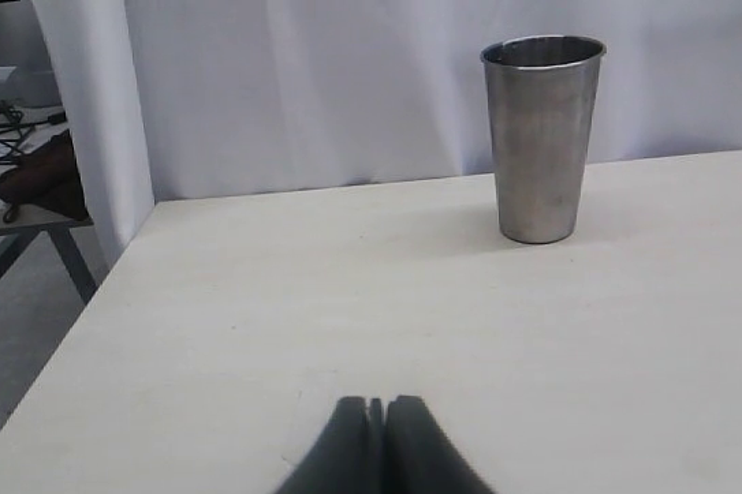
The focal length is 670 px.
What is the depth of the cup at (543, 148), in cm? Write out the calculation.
Actual size ~ 16.0 cm
Endpoints: (543, 36), (543, 243)
Size in the image = 243 - 36 = 207 px
Depth = focal length * actual size / size in the image = 670 * 16.0 / 207 = 51.8 cm
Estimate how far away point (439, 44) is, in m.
0.612
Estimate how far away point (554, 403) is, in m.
0.394
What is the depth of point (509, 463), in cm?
35.8
